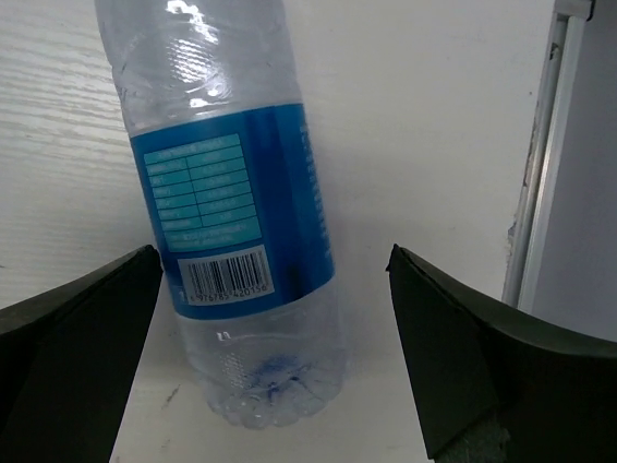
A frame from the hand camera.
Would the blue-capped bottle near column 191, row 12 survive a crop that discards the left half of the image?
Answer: No.
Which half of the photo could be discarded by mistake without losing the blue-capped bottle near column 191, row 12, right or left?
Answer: Right.
